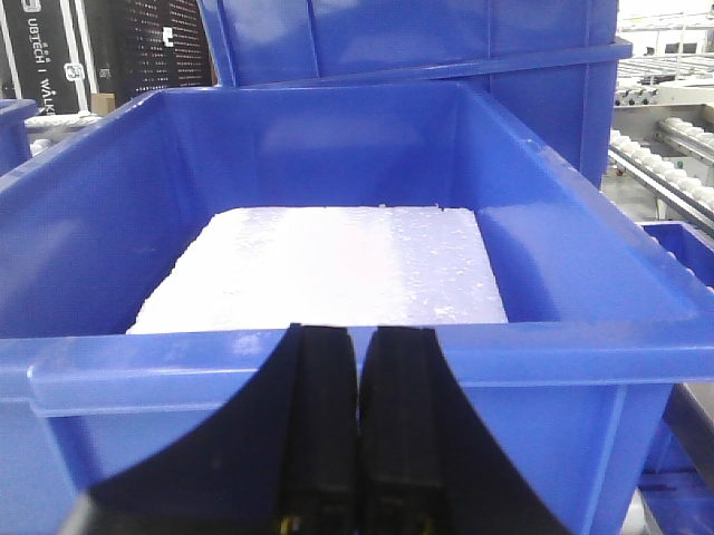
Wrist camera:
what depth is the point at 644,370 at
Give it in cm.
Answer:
18.1
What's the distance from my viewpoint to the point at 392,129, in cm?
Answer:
60.5
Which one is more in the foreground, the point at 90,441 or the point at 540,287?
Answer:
point at 90,441
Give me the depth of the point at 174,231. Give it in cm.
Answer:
57.1
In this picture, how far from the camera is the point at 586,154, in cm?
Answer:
63.7
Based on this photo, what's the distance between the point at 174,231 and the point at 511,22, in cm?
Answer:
41.4
